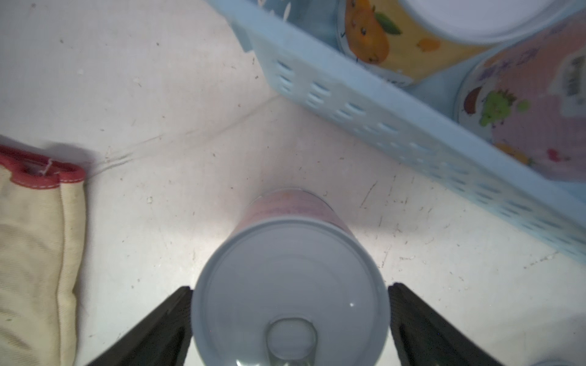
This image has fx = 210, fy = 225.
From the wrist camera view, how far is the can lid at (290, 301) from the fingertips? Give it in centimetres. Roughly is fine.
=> 2 cm
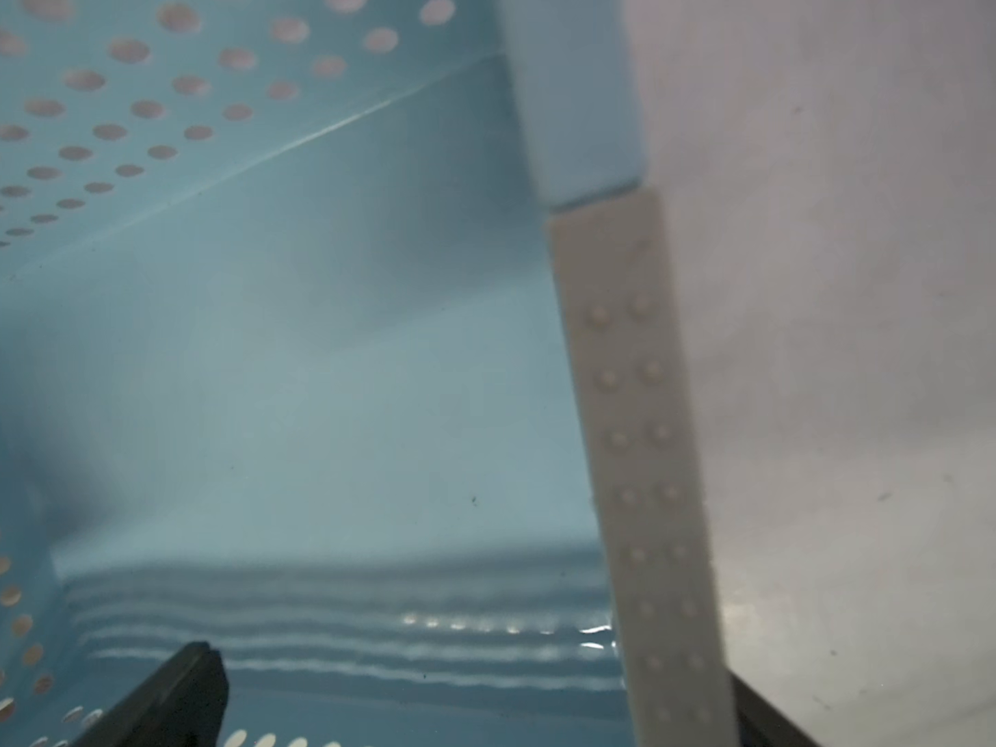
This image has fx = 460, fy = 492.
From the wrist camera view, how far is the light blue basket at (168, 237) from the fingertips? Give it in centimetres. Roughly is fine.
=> 16 cm
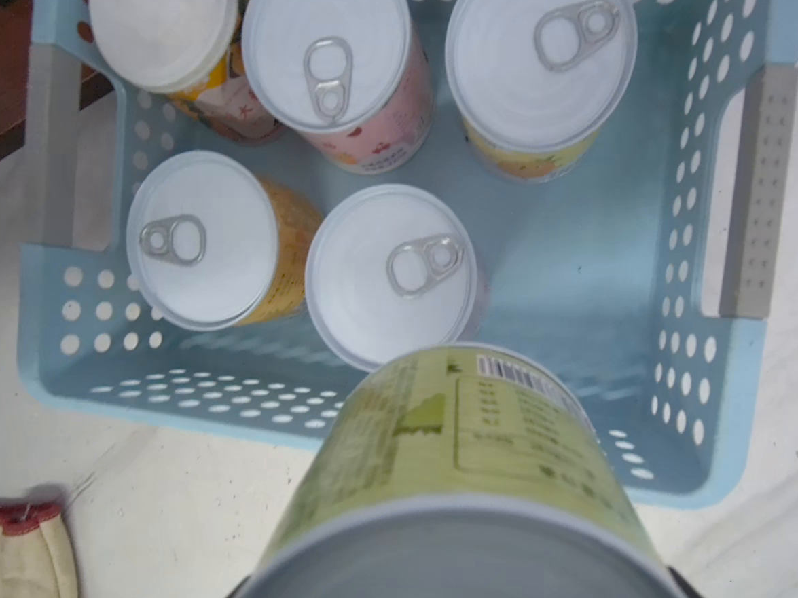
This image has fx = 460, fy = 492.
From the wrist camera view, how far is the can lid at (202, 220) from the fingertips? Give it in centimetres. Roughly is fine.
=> 19 cm
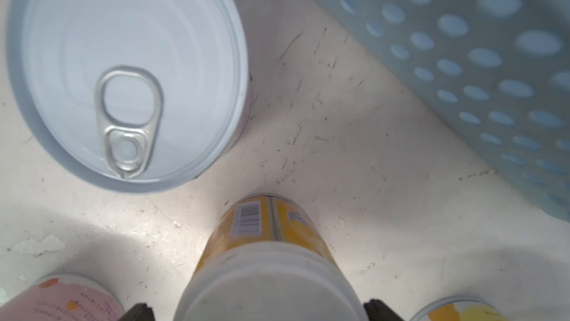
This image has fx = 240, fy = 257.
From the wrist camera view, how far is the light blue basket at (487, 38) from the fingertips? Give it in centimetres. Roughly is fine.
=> 12 cm
